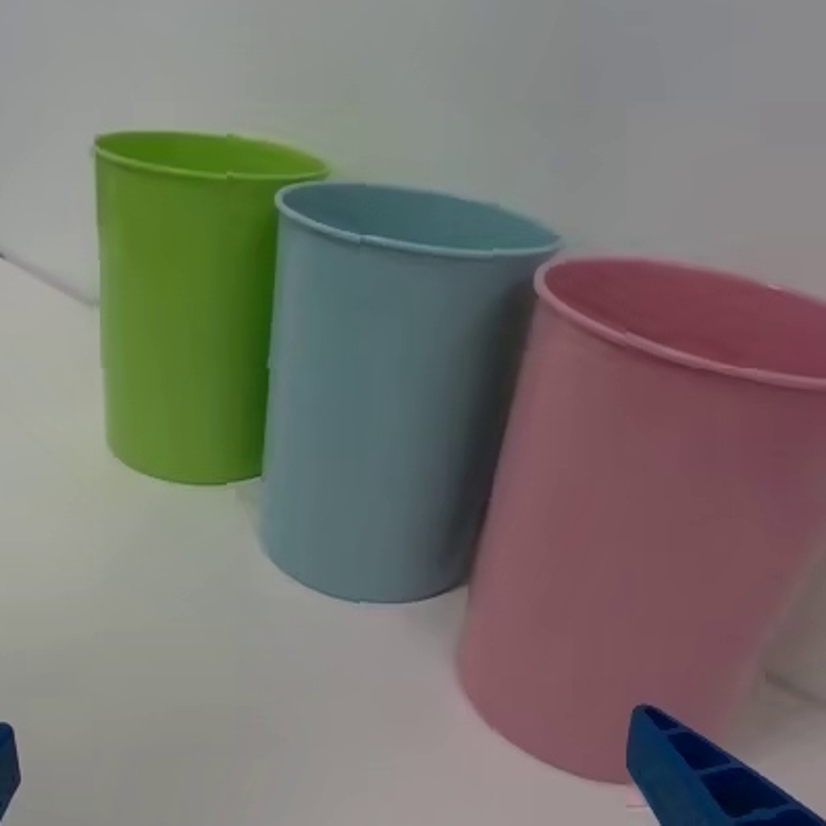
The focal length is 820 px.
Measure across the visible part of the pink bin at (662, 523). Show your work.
True span ≈ 26.7 cm
Edge pixels: (601, 780), (711, 272)
Span in the image = √((711 − 601)² + (780 − 272)²) = 520 px
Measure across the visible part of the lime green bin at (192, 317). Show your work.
True span ≈ 26.8 cm
Edge pixels: (212, 134), (212, 483)
Span in the image = 483 − 134 = 349 px
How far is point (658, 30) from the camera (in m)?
0.43
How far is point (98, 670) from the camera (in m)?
0.43
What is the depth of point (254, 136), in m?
0.65
